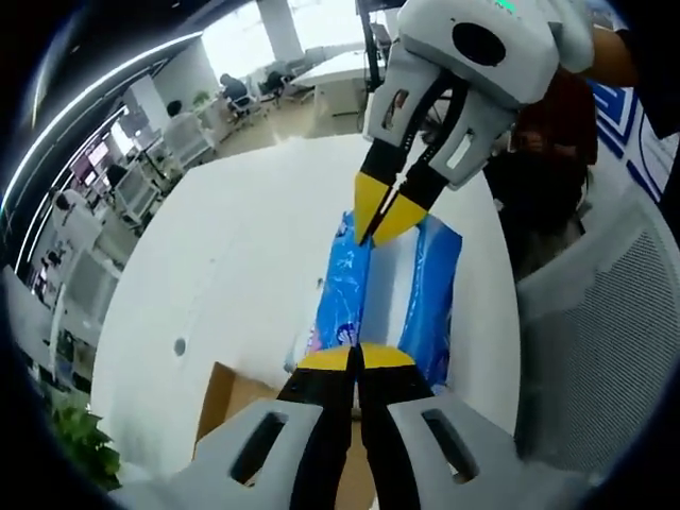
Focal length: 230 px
need distance the white table @ (239, 239) to the blue soft pack @ (427, 303)
A) 94.9 cm
B) 45.3 cm
-> B) 45.3 cm
What's the z-distance of the shoe box @ (230, 398) from the camera?
A) 47.1 cm
B) 25.3 cm
C) 13.6 cm
D) 87.4 cm
-> B) 25.3 cm
Please report the distance between the lens and pixel (313, 79).
A) 17.1 cm
B) 75.1 cm
C) 157.4 cm
D) 35.9 cm
-> C) 157.4 cm
